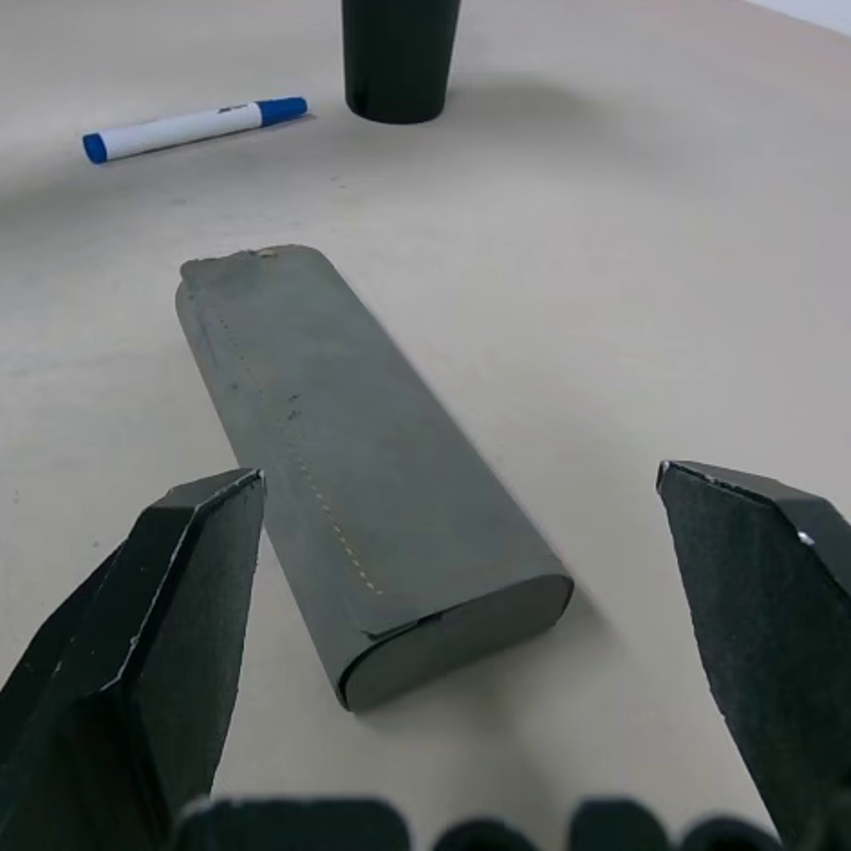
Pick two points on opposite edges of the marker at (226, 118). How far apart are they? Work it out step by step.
Actual size ≈ 11.4 cm
Opposite edges: (86, 150), (306, 101)
Size in pixels = √((306 − 86)² + (150 − 101)²) = 225 px
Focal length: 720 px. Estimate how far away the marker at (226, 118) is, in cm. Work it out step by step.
Distance = focal length × actual size / size in pixels = 720 × 11.4 / 225 = 36.5 cm
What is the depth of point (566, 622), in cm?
16.7
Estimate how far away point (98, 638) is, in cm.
6.3
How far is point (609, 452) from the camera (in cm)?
20.7
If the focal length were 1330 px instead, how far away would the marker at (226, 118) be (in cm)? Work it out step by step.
Distance = focal length × actual size / size in pixels = 1330 × 11.4 / 225 = 67.4 cm
